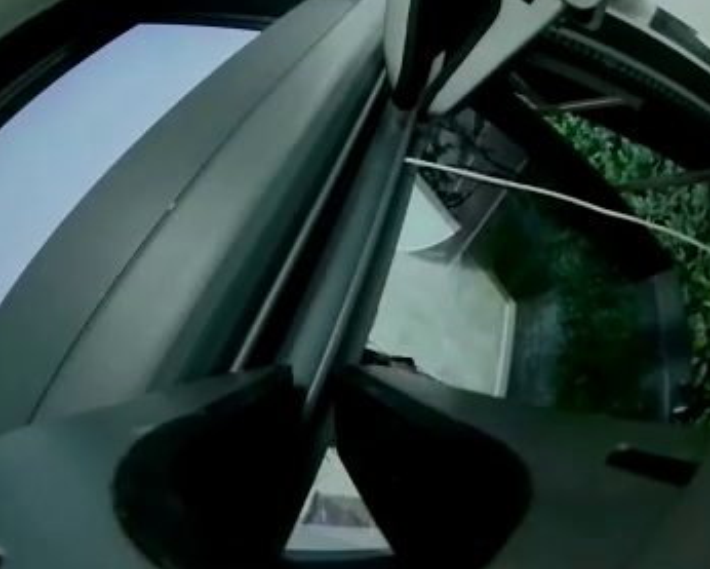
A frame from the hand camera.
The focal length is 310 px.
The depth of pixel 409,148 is 15cm.
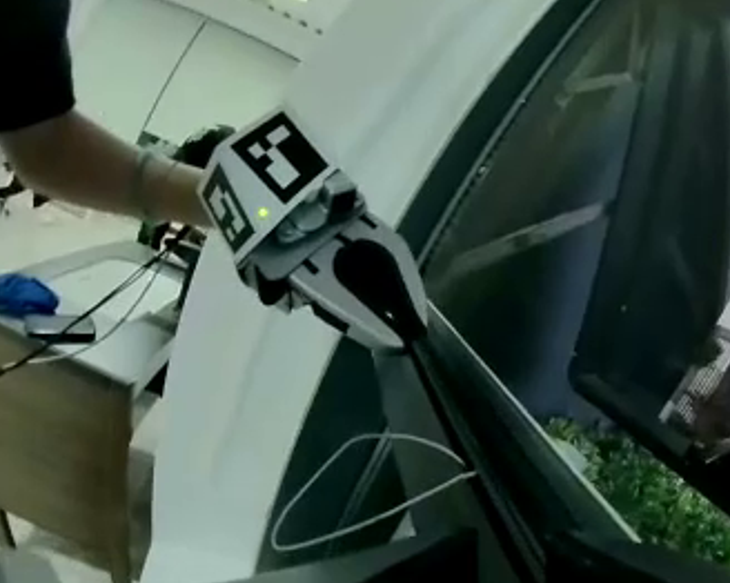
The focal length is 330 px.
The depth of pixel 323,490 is 59cm.
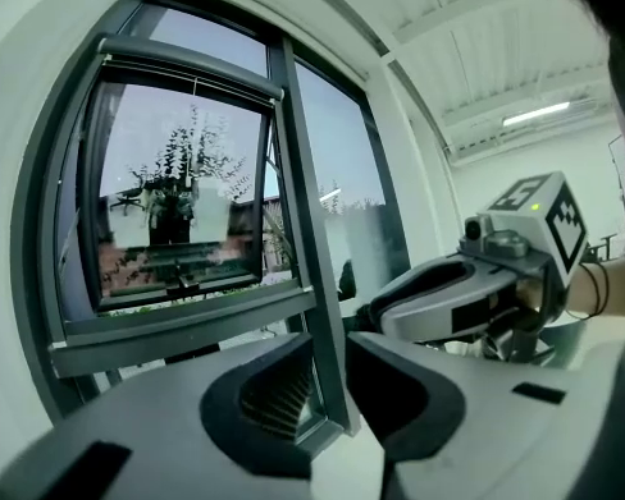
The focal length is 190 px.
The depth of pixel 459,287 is 11cm.
